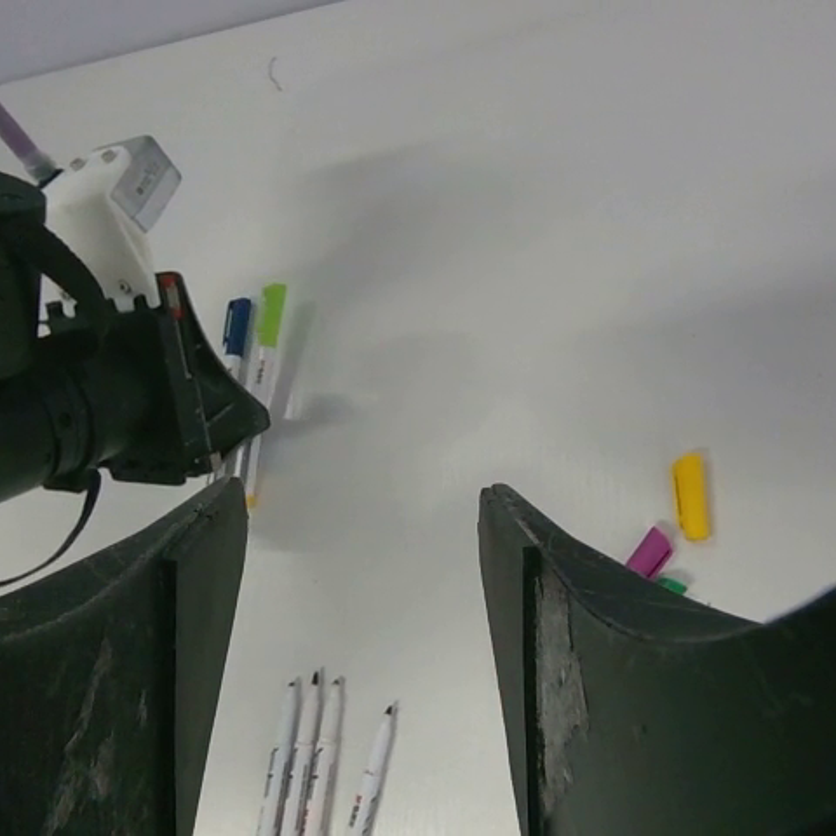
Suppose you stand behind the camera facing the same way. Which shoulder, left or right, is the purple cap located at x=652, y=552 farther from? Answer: left
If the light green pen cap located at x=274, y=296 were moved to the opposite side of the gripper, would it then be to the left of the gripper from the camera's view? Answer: no
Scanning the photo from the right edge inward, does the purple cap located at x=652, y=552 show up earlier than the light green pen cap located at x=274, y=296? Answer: yes
